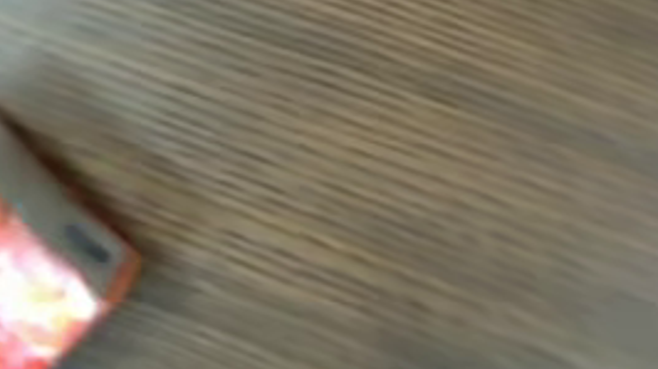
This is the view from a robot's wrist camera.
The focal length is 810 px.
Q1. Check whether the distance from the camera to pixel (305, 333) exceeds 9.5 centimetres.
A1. yes

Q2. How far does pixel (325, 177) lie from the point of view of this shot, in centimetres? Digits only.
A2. 17.8

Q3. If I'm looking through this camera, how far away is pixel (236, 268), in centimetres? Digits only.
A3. 18.7

